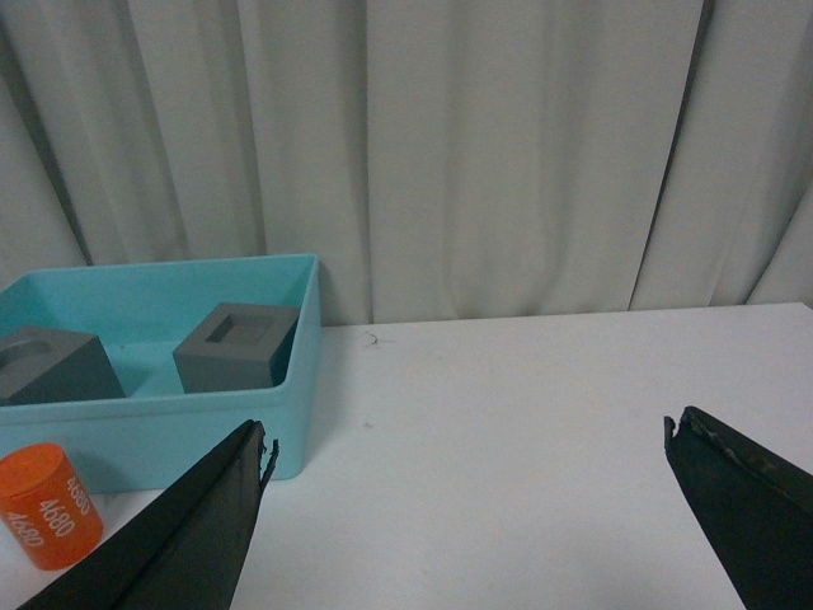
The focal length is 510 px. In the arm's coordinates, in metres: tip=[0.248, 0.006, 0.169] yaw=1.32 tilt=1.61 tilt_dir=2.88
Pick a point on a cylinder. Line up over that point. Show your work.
Cylinder: at (50, 507)
Spot straight below the gripper: below the picture
Gap right in the picture ~ -0.254 m
Gap up in the picture ~ 0.159 m
Picture right, in the arm's axes = (cos(yaw), sin(yaw)) = (cos(1.32), sin(1.32)) = (0.248, 0.969)
Picture up, in the arm's axes = (-sin(yaw), cos(yaw)) = (-0.969, 0.248)
Move = gap right * picture right + gap up * picture up = -0.254 * (0.248, 0.969) + 0.159 * (-0.969, 0.248) = (-0.217, -0.207) m
New position = tip + move = (0.248, 0.006) + (-0.217, -0.207) = (0.031, -0.201) m
Length of the move = sqrt((-0.217)**2 + (-0.207)**2) = 0.300 m
Lined up before the move (within 0.02 m)? 0.300 >= 0.02, so no
